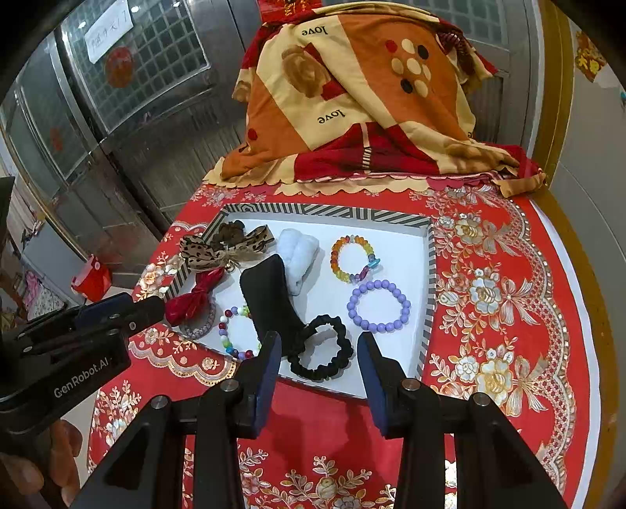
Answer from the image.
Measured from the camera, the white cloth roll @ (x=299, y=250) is 11.2 in away.
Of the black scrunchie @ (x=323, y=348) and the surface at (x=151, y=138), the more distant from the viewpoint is the surface at (x=151, y=138).
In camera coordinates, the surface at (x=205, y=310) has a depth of 11.6 in.
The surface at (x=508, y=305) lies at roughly 8.8 in from the camera.
